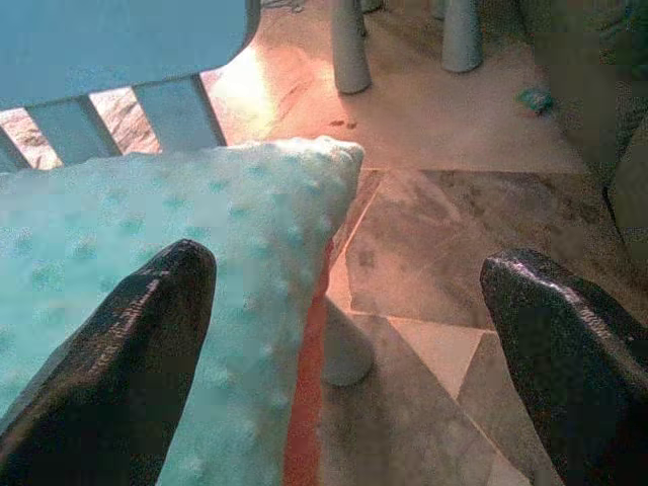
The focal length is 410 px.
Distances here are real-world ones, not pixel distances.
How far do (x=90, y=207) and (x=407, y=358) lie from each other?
517mm

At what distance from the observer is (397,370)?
0.601 metres

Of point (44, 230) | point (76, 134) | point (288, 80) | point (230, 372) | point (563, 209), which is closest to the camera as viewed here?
point (230, 372)

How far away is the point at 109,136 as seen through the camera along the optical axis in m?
0.336

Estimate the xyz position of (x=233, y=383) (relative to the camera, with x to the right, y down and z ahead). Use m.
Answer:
(-0.032, 0.051, 0.141)

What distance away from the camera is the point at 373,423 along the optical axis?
564 mm

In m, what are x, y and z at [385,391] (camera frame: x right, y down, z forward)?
(0.086, 0.225, 0.587)

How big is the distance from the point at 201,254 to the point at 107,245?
0.333 feet

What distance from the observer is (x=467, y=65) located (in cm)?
94.0

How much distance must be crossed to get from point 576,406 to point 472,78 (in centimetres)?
99.3

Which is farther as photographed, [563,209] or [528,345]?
[563,209]

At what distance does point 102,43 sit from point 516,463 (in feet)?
1.957

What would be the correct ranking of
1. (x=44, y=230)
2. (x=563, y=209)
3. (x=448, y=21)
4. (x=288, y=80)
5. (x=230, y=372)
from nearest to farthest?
1. (x=230, y=372)
2. (x=44, y=230)
3. (x=563, y=209)
4. (x=448, y=21)
5. (x=288, y=80)

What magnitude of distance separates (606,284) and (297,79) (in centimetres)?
87.4

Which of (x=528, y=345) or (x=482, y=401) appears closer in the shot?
(x=528, y=345)

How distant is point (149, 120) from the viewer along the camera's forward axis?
295 millimetres

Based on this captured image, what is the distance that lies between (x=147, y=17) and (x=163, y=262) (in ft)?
0.743

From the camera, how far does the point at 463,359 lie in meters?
0.586

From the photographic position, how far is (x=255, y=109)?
1.090m

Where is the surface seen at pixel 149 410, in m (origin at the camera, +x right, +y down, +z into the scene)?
(-0.029, 0.029, 0.067)

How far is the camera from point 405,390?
1.902 ft

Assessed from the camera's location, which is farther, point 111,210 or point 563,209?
point 563,209

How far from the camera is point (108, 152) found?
1.081 feet
